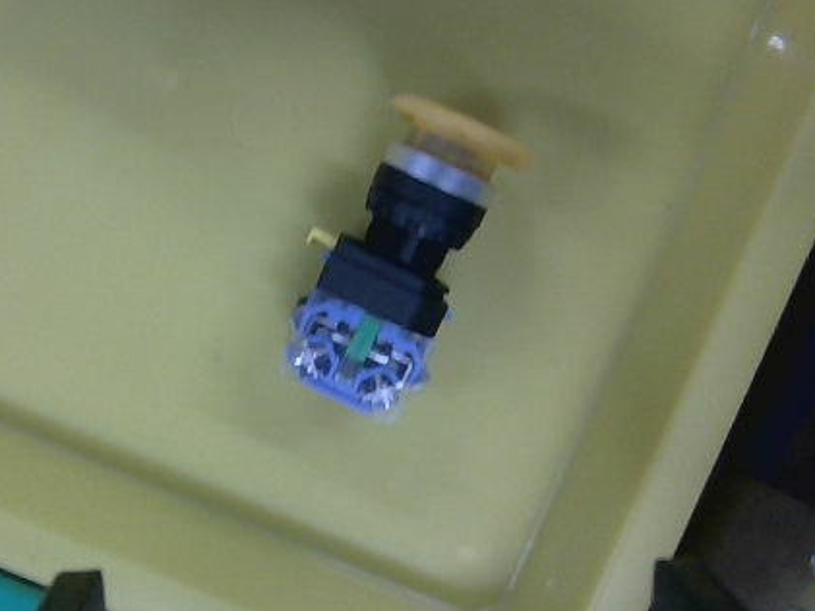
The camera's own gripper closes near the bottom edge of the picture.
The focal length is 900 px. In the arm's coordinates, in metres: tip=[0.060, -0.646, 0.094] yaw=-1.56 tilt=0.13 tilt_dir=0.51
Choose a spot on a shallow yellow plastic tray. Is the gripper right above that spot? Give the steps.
Shallow yellow plastic tray: pixel (41, 68)
Where the gripper would land: (370, 468)
Error right in the picture ≈ -0.087 m
Error up in the picture ≈ 0.113 m
Picture right, in the arm's axes = (cos(yaw), sin(yaw)) = (cos(-1.56), sin(-1.56)) = (0.011, -1.000)
Picture up, in the arm's axes = (-sin(yaw), cos(yaw)) = (1.000, 0.011)
Move = error right · picture right + error up · picture up = -0.087 · (0.011, -1.000) + 0.113 · (1.000, 0.011) = (0.112, 0.088) m
Target = tip + move = (0.060, -0.646) + (0.112, 0.088) = (0.172, -0.558) m
Length of the move = √(0.112² + 0.088²) = 0.142 m
Lined up (within 0.02 m)? 0.142 ≥ 0.02, so no
